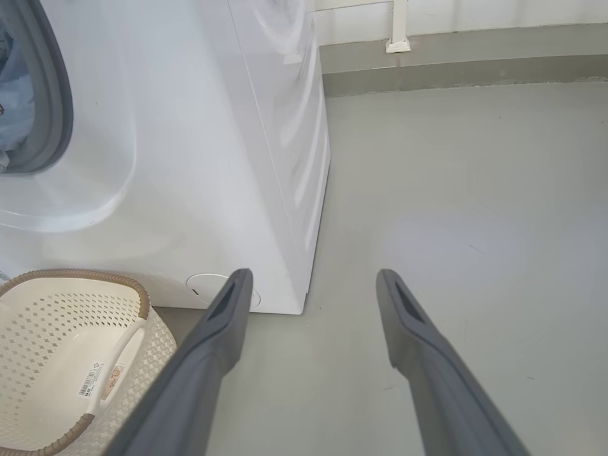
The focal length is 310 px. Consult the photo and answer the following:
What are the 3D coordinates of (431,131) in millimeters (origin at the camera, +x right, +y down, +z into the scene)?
(305, -229, 730)

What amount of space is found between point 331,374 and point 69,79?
41.7 centimetres

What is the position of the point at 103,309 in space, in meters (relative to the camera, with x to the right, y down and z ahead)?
(-0.322, 0.133, 0.492)

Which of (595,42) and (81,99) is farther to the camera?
(595,42)

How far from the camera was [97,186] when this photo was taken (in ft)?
1.098

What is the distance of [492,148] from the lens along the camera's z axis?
65.2cm

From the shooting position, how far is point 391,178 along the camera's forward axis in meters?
0.644

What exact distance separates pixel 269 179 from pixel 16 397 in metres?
0.522

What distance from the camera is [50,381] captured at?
1.562ft

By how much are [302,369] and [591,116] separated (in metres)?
0.819

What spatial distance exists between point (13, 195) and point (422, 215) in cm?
60.7

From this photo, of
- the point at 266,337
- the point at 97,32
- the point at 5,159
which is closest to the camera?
the point at 97,32

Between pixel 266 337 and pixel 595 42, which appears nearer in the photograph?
pixel 266 337

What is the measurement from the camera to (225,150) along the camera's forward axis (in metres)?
0.251

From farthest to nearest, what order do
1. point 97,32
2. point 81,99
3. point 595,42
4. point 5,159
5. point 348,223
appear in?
1. point 595,42
2. point 348,223
3. point 5,159
4. point 81,99
5. point 97,32

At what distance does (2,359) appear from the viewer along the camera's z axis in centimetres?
43.9

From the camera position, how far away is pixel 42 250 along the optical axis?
1.404 ft

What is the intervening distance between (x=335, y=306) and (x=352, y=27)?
84.8 cm

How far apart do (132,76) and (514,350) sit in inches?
19.51

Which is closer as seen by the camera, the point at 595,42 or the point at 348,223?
the point at 348,223

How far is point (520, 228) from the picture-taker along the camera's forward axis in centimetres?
50.4

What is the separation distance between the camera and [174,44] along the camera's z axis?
7.80 inches

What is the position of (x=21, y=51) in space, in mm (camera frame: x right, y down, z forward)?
(-221, -139, 231)
